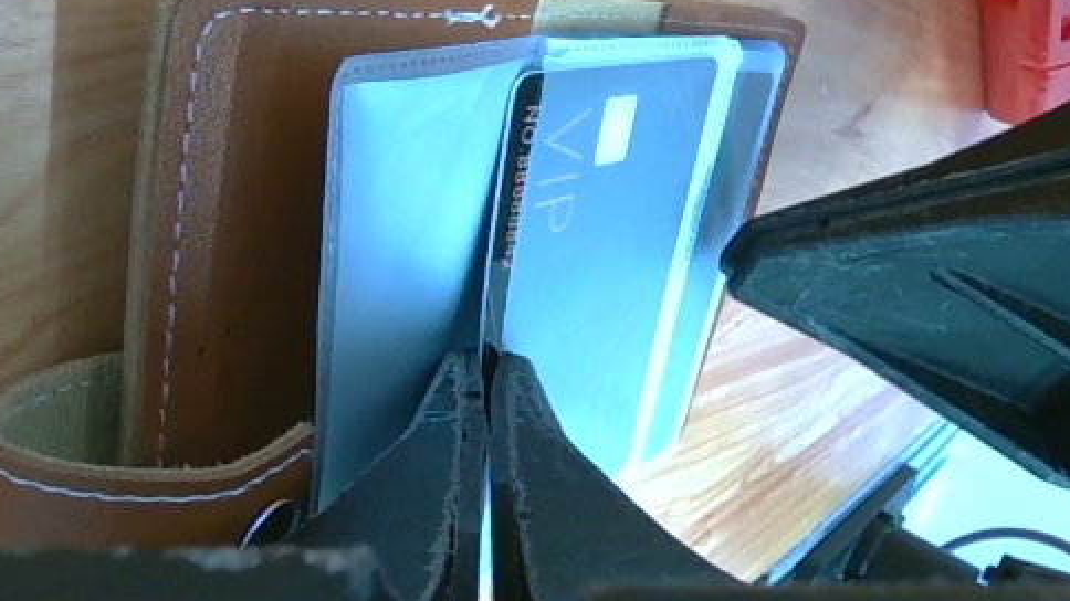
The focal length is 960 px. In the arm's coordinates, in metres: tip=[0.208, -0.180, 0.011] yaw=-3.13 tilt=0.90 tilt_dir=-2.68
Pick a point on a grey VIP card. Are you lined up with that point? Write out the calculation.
Grey VIP card: at (613, 239)
Where the gripper would land, going straight down: (443, 347)
Offset right in the image ≈ 0.029 m
Offset up in the image ≈ 0.012 m
Image right, in the arm's axes = (cos(yaw), sin(yaw)) = (cos(-3.13), sin(-3.13)) = (-1.000, -0.012)
Image up, in the arm's axes = (-sin(yaw), cos(yaw)) = (0.012, -1.000)
Move = offset right × image right + offset up × image up = 0.029 × (-1.000, -0.012) + 0.012 × (0.012, -1.000) = (-0.029, -0.012) m
Target = tip + move = (0.208, -0.180) + (-0.029, -0.012) = (0.179, -0.192) m
Length of the move = √((-0.029)² + (-0.012)²) = 0.031 m
Lined up (within 0.02 m)? 0.031 ≥ 0.02, so no
